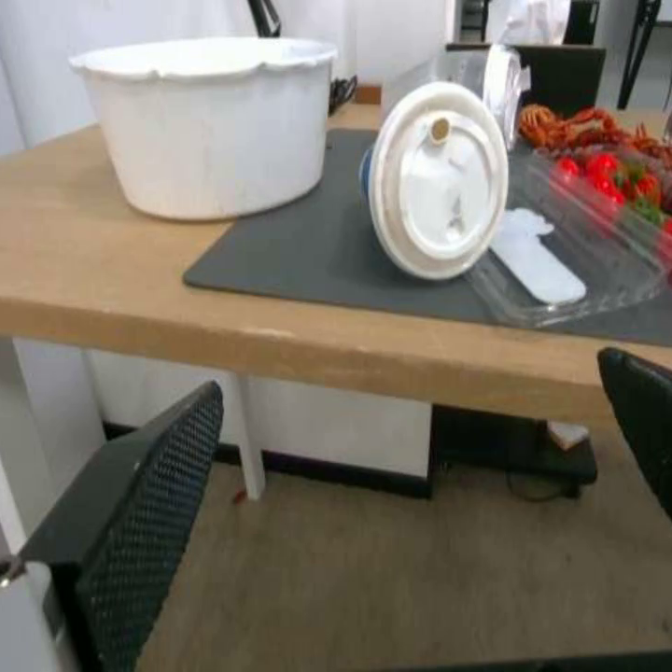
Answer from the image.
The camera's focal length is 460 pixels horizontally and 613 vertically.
how wide the toppled lidded cup is (inches)?
3.4 inches

Which is closer to the camera if you compare the grey mat and the toppled lidded cup?
The toppled lidded cup

how far apart the toppled lidded cup and the white bowl
Report lengths in inches.
7.1 inches

